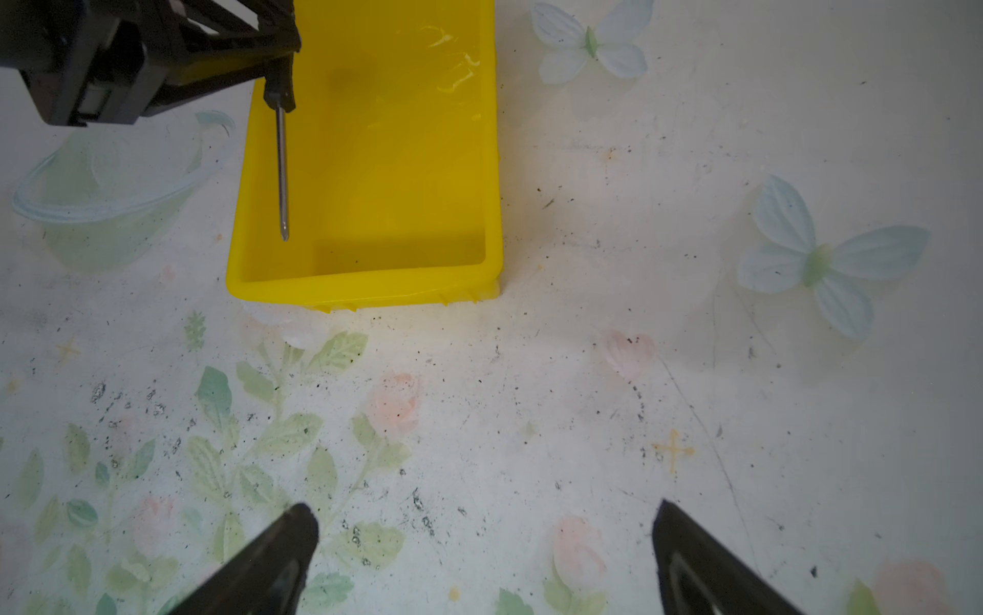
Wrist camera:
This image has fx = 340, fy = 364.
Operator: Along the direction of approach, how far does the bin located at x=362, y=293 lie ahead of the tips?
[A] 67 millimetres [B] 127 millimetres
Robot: B
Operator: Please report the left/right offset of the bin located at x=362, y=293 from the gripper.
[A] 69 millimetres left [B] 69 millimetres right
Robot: A
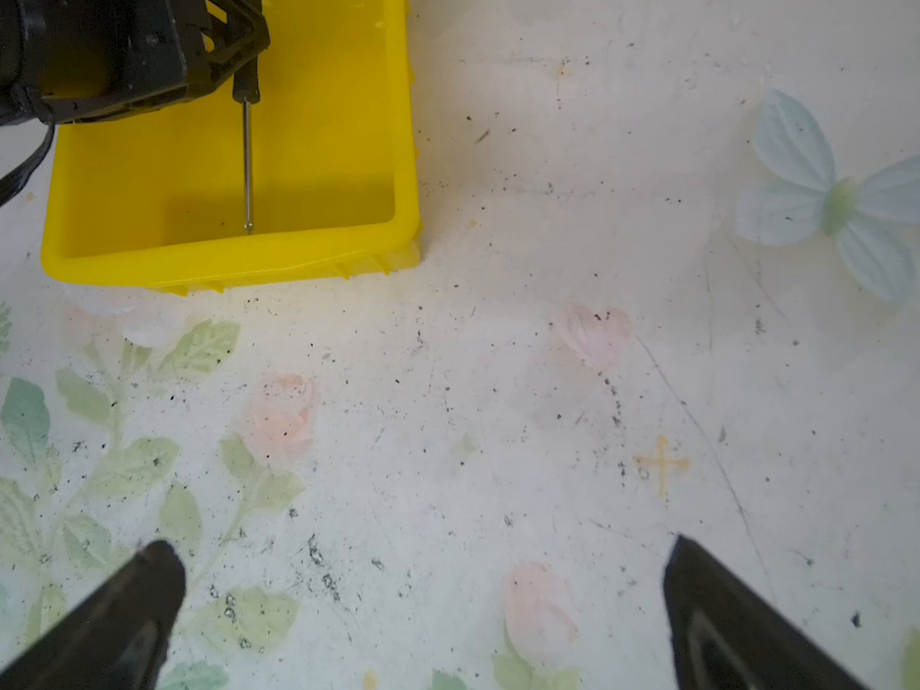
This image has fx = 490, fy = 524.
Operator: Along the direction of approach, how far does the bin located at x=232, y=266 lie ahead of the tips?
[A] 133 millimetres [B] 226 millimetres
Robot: A
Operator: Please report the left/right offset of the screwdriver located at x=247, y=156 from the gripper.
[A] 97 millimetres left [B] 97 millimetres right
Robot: A
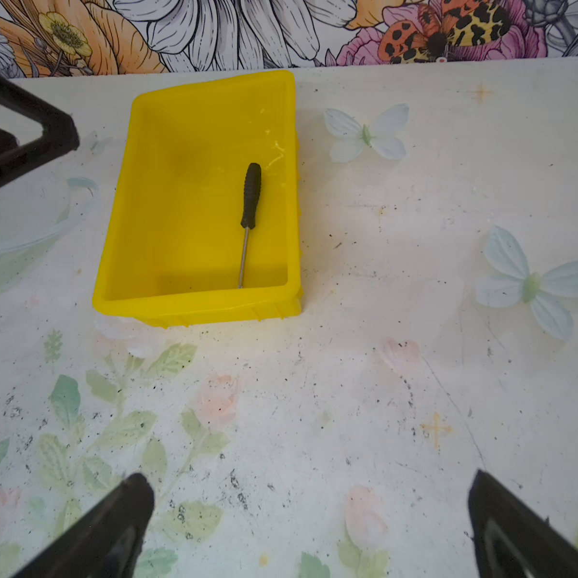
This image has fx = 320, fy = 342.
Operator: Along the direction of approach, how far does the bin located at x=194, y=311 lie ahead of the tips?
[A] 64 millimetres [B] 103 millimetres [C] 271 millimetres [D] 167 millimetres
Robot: D
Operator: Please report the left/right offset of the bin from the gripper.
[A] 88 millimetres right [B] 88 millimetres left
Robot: B
